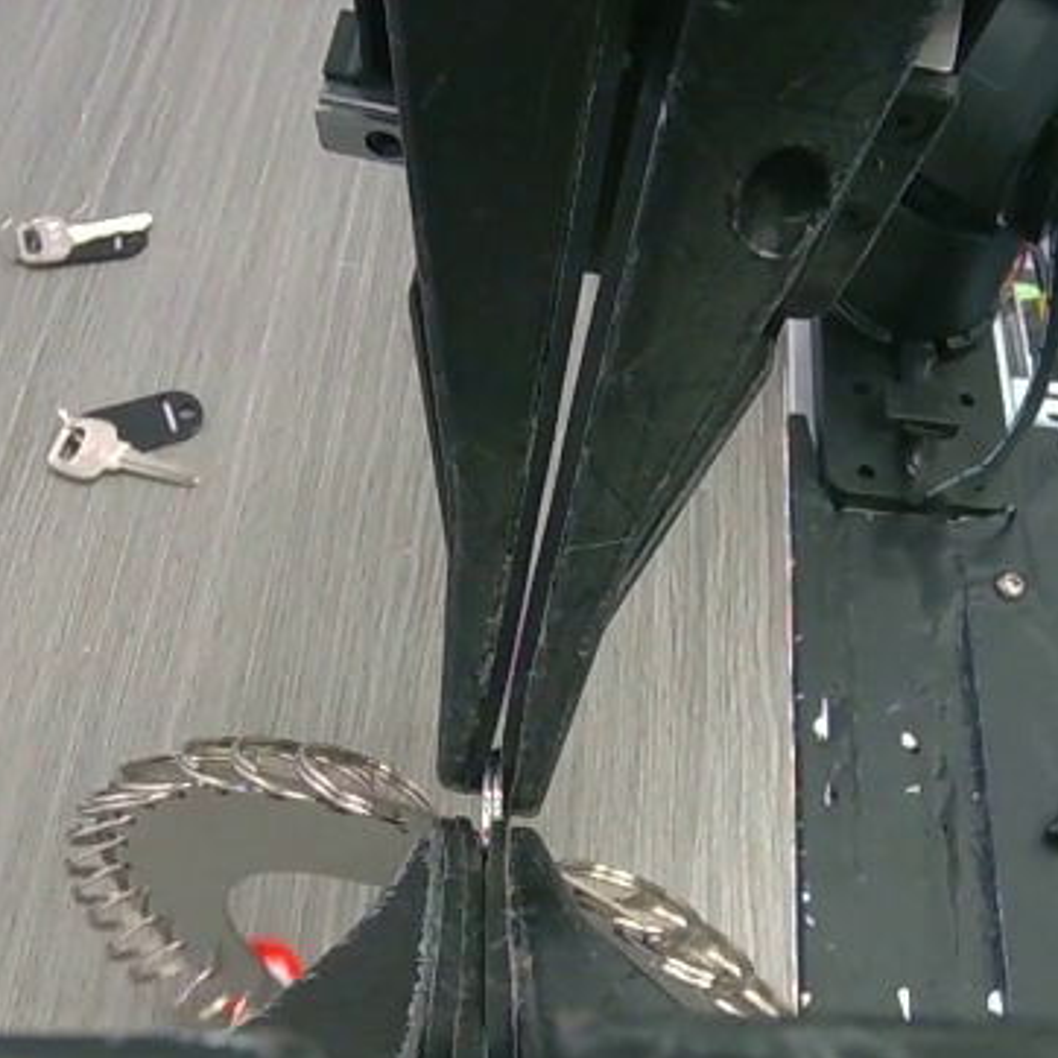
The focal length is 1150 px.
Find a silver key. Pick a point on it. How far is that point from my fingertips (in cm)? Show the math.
Where the fingertips would meet: pixel (479, 845), depth ≈ 14.9 cm
Silver key: pixel (45, 244), depth ≈ 44.8 cm
Forward = object depth - fingertip depth = 44.8 - 14.9 = 29.9 cm
Right of the fingertips ≈ -17.8 cm
Down from the fingertips ≈ -20.0 cm
Distance = √(forward² + right² + down²) = √(29.9² + (-17.8)² + (-20.0)²) = 40.1 cm
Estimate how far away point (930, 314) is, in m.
0.419
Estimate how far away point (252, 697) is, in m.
0.367
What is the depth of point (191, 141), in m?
0.487
